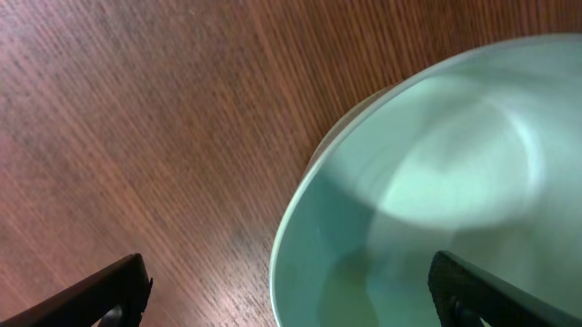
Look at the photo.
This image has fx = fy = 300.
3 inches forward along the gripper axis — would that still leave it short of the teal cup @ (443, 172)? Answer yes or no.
No

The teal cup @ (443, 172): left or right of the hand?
right

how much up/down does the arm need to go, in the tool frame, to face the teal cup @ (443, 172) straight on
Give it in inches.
0.7 up

